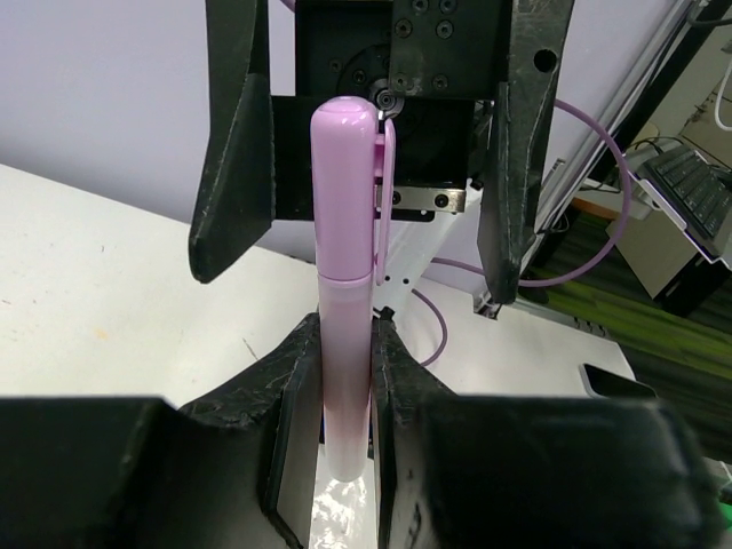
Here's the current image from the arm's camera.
(1) Distance of the point at [20, 245] from the lens? (in m)
Solution: 0.621 m
(2) Which lies at a shorter distance from the camera: the point at [265, 129] or the point at [394, 382]?
Solution: the point at [394, 382]
(3) Measure the straight-line distance from the point at [700, 371] to the point at [279, 530]. (in m)
Solution: 3.258 m
(4) The point at [279, 530] — depth? (in m)
Solution: 0.066 m
(5) distance camera the point at [53, 421]
(in m)
Solution: 0.034 m
(6) depth from camera for the point at [316, 501]
(in m)
Solution: 0.080 m
